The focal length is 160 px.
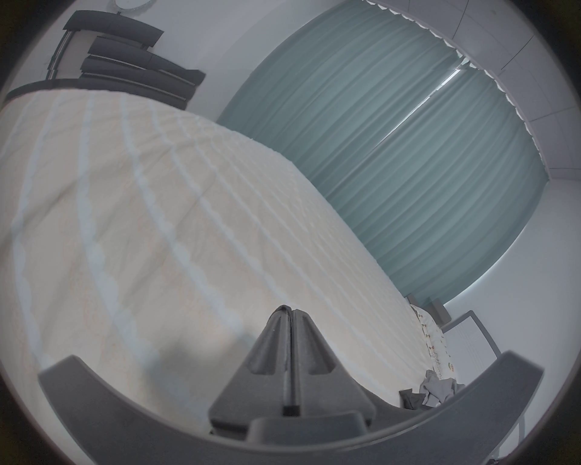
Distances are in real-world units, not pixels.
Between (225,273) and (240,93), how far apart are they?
220.1 cm

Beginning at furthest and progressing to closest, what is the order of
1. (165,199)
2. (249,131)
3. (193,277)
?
(249,131)
(165,199)
(193,277)

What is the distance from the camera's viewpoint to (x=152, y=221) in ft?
0.418

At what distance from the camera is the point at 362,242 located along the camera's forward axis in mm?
1337

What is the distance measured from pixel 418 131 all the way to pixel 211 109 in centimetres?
221.6

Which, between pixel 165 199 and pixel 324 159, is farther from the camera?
pixel 324 159

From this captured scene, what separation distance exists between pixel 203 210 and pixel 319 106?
1574 mm

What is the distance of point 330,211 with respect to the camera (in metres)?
0.900

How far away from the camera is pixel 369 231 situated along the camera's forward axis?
1.297 m

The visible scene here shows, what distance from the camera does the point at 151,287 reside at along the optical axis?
0.096 metres

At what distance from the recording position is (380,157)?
3.703 feet

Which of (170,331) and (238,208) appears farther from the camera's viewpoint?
(238,208)

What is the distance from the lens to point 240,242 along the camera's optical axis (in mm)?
207

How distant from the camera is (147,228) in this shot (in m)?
0.119

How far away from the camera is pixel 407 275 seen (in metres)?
1.226

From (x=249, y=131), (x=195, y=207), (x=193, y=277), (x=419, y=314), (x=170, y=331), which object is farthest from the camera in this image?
(x=249, y=131)

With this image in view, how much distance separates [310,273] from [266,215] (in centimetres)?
14.2

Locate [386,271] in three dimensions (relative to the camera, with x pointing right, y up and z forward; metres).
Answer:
(0.906, -0.367, 1.299)

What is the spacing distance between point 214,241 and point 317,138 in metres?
1.451

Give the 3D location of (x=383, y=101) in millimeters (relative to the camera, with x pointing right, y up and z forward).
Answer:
(813, 1132, 988)

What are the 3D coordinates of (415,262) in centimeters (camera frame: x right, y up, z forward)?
(114.5, -27.3, 117.7)

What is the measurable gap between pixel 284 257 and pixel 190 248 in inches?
5.89

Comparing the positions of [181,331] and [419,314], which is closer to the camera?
[181,331]
